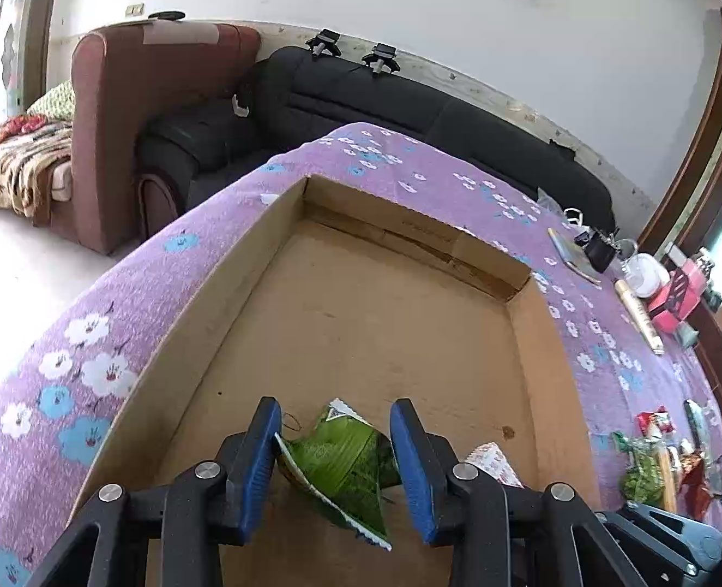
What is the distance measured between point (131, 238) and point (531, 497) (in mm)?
1484

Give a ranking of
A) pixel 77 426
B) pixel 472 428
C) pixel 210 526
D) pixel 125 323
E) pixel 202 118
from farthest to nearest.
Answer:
pixel 202 118 → pixel 472 428 → pixel 125 323 → pixel 77 426 → pixel 210 526

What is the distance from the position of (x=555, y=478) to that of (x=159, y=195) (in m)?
1.306

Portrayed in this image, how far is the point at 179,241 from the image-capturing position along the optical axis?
19.3cm

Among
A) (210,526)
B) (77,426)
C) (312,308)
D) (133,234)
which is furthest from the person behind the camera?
(133,234)

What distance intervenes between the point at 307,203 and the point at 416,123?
4.050 feet

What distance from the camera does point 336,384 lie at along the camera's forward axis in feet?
0.521

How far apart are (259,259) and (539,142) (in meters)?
1.604

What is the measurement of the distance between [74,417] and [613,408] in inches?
15.08

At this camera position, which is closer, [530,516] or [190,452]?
[530,516]

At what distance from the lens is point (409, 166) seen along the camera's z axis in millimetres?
473

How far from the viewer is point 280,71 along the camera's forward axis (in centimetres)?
121.2

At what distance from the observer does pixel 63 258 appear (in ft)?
3.149

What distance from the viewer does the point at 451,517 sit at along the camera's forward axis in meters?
0.062

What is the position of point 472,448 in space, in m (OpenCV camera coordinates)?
(0.061, 0.080, 0.157)

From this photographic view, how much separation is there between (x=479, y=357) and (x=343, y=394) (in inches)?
4.10

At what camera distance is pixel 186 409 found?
0.123m

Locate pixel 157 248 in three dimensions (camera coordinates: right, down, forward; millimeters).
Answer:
(-128, -31, 183)

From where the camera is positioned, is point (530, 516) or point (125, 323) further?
point (125, 323)

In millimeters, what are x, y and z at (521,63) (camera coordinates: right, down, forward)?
(789, -1117, 1196)

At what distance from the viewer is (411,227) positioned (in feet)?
0.853

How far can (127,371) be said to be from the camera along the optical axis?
119mm

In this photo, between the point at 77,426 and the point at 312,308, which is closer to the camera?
the point at 77,426
